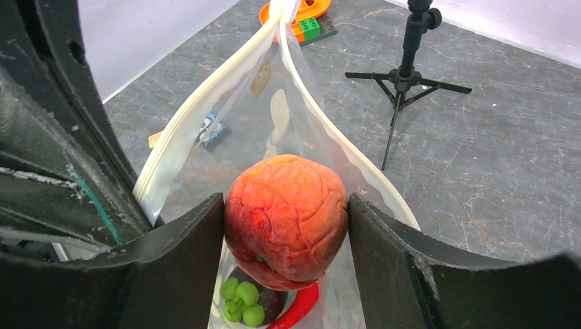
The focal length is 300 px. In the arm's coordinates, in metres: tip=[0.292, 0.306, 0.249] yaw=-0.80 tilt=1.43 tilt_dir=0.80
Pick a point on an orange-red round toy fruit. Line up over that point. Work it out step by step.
Orange-red round toy fruit: pixel (286, 218)
Going straight down, the gripper lands at: (285, 198)
Error right in the image ≈ 0.004 m
Error up in the image ≈ -0.018 m
Image right, in the arm's axes = (cos(yaw), sin(yaw)) = (cos(-0.80), sin(-0.80)) = (0.697, -0.717)
Image up, in the arm's axes = (-sin(yaw), cos(yaw)) = (0.717, 0.697)
Move = error right * image right + error up * image up = 0.004 * (0.697, -0.717) + (-0.018) * (0.717, 0.697) = (-0.010, -0.015) m
Target = tip + move = (0.292, 0.306) + (-0.010, -0.015) = (0.282, 0.291) m
Length of the move = sqrt((-0.010)^2 + (-0.015)^2) = 0.018 m
Lined up already (within 0.02 m)? 0.018 < 0.02, so yes
